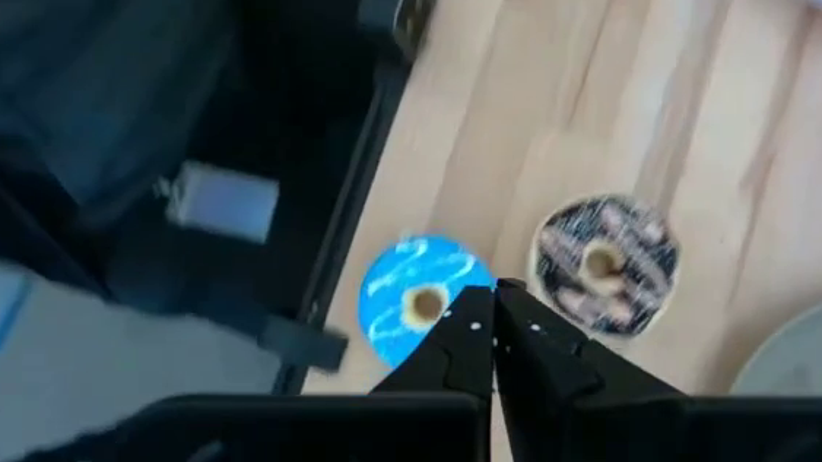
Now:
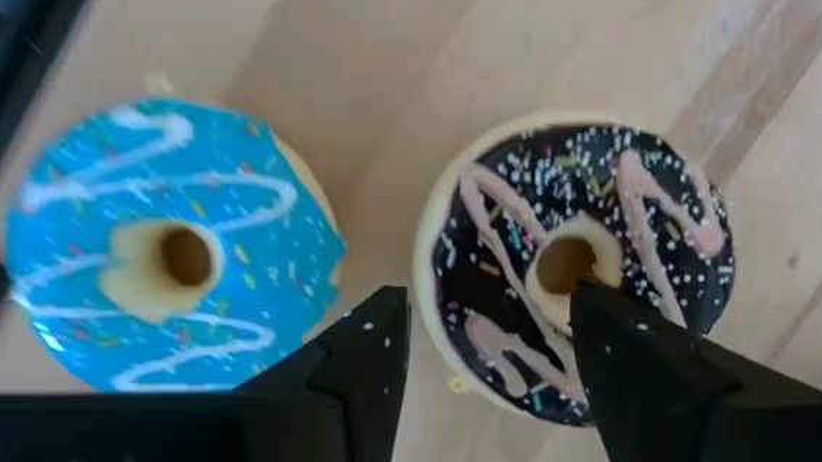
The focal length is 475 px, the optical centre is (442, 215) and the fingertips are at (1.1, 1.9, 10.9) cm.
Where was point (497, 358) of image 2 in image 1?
[578, 306]
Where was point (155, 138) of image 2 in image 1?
[413, 253]
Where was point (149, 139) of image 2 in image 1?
[411, 254]
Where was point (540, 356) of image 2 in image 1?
[598, 303]
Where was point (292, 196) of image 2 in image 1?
[472, 261]
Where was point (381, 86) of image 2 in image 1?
[494, 207]
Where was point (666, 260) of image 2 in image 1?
[640, 247]
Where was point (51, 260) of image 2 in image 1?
[381, 312]
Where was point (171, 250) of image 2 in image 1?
[419, 302]
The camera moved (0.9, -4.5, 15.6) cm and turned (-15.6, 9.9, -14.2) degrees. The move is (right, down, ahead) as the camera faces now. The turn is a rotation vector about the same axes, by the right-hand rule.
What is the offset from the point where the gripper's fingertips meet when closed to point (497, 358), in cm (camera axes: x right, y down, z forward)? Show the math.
Same point in image 1: (578, 306)
Lens distortion: small
With the camera's turn undone = (578, 306) rotated by (15.6, -9.9, 14.2) degrees = (482, 195)
Shift in y = 195 - 358 = -163 px
Pixels from centre = 195 - 215 = -20 px
Depth = (focal length × move down - pixels from centre × move ahead) / shift = (475 × (-4.5) - (-20) × 15.6) / (-163) = (-2137.5 - (-312)) / (-163) = -1825.5 / (-163) = 11.2 cm
Right of the camera = (x - centre x) × depth / focal length = (497 - 442) × 11.2 / 475 = 1.3 cm
Down from the camera = (y - centre y) × depth / focal length = (358 - 215) × 11.2 / 475 = 3.4 cm
From the fingertips = (right, down, depth) - fingertips = (1.3, 3.4, 11.2) - (1.1, 1.9, 10.9) = (0.2, 1.5, 0.3) cm
Between the fingers? maybe
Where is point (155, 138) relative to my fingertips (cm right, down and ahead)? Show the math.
Same point in image 1: (413, 253)
Lens distortion: small
With the camera's turn undone = (413, 253) rotated by (15.6, -9.9, 14.2) degrees = (336, 103)
Shift in x = 336 - 155 = 181 px
Pixels from centre = 336 - 442 = -106 px
Depth = (focal length × move right - pixels from centre × move ahead) / shift = (475 × 0.9 - (-106) × 15.6) / 181 = (427.5 - (-1653.6)) / 181 = 2081.1 / 181 = 11.5 cm
Right of the camera = (x - centre x) × depth / focal length = (155 - 442) × 11.5 / 475 = -6.9 cm
Down from the camera = (y - centre y) × depth / focal length = (138 - 215) × 11.5 / 475 = -1.9 cm
From the fingertips = (right, down, depth) - fingertips = (-6.9, -1.9, 11.5) - (1.1, 1.9, 10.9) = (-8.0, -3.8, 0.6) cm
Between the fingers? no
